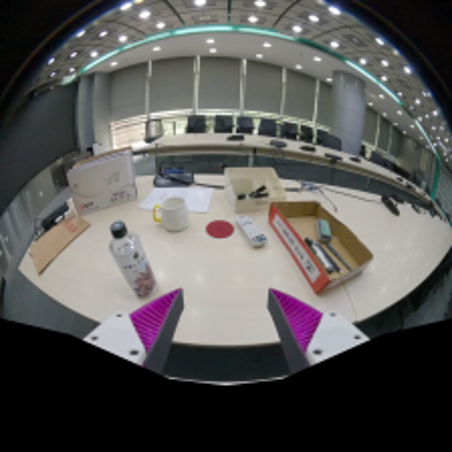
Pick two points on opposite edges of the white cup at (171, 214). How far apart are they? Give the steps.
Real size: about 10.9 cm
Opposite edges: (171, 198), (171, 231)
Size in the image = 231 - 198 = 33 px
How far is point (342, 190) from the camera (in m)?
0.960
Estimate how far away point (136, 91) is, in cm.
339.5
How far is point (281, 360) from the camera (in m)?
0.950
